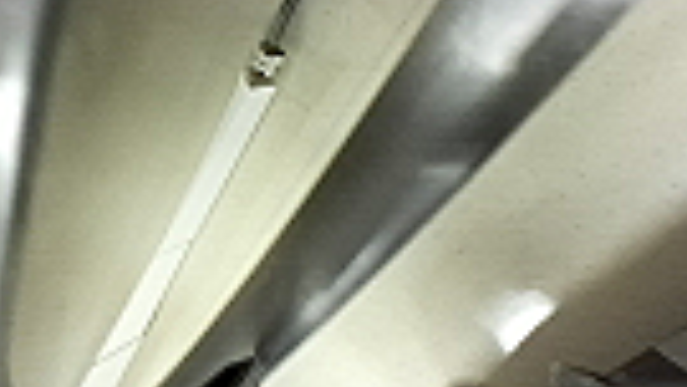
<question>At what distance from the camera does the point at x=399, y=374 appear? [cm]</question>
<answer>93.0 cm</answer>
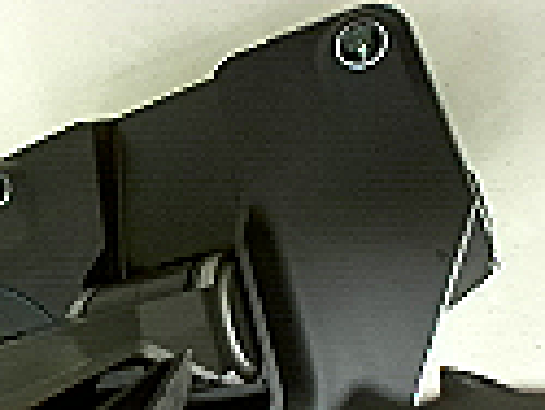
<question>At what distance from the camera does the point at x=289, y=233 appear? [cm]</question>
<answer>41.6 cm</answer>
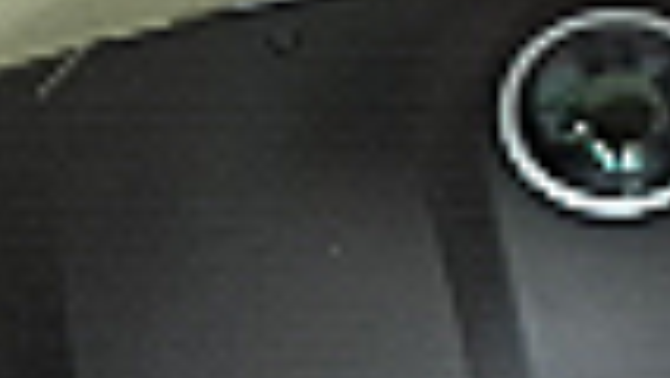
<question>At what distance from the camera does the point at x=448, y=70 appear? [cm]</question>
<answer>24.7 cm</answer>
